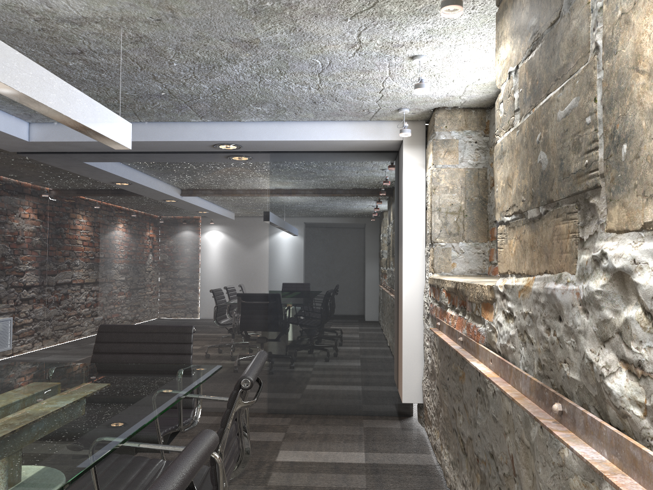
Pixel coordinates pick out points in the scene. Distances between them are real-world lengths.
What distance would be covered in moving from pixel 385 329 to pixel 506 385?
8.72 ft

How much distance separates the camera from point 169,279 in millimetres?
4412

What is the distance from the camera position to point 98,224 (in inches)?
175

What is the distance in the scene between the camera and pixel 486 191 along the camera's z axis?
358 cm

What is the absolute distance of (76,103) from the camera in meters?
1.96

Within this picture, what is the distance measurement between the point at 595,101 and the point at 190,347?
2.13 metres

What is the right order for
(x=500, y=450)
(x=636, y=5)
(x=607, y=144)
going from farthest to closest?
1. (x=500, y=450)
2. (x=607, y=144)
3. (x=636, y=5)

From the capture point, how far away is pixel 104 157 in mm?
4478

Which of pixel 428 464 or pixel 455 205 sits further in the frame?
pixel 455 205

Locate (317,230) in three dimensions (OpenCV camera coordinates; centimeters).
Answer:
(-7, -12, 434)

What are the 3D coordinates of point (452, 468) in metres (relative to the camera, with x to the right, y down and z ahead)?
(0.61, 1.09, 2.75)

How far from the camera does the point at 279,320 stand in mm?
4330

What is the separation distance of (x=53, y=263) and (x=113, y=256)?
490 mm

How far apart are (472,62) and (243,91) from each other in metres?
1.31

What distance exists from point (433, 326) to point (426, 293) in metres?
0.42

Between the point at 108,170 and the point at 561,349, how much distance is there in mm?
3981

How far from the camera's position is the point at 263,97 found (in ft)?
11.3

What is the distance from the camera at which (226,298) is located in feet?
14.4

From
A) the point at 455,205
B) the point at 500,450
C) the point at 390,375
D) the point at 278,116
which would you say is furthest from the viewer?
the point at 390,375

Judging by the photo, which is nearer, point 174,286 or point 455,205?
point 455,205

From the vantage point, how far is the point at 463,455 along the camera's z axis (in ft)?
8.22

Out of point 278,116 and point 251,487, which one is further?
point 278,116

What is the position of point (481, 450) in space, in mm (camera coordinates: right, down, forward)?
(588, 779, 2143)
